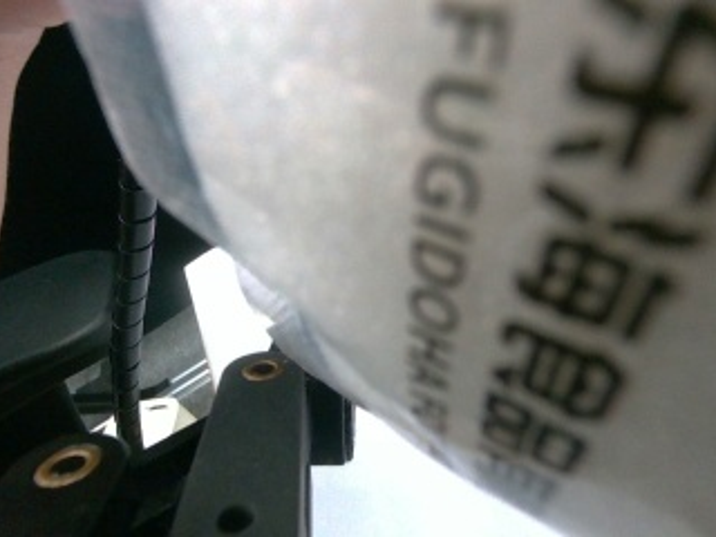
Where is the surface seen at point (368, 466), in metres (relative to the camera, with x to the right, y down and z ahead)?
(0.005, 0.092, 0.225)

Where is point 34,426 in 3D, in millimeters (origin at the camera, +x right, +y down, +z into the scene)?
(-172, 84, 268)

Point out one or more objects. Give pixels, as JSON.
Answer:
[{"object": "printed white film", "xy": [535, 224]}]

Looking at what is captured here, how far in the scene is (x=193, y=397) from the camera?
117.5 cm

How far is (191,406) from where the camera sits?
115.9 cm

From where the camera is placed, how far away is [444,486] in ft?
0.67

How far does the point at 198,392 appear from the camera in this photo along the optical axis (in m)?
1.19

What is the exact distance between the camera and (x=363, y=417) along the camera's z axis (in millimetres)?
243

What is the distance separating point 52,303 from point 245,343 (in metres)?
0.11

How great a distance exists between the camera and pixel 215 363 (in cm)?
31.2

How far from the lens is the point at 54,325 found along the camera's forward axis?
24.2 cm

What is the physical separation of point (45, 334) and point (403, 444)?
178mm

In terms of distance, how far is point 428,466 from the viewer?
0.21 meters
